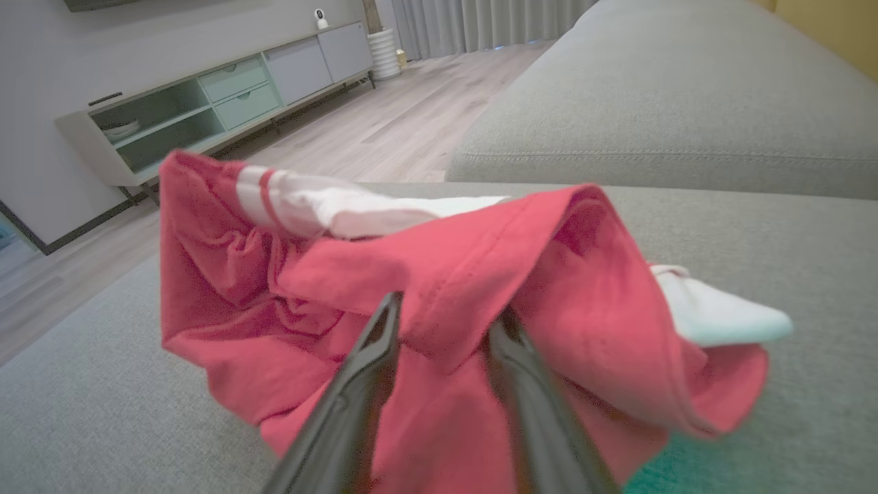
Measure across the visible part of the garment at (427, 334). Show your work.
Physical size ~ 24.2 cm
Opposite edges: (161, 313), (767, 361)
Apparent size = sqrt((767 - 161)**2 + (361 - 313)**2) = 608 px
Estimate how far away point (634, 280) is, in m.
0.104
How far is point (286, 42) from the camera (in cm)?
207.5
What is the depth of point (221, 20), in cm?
205.5
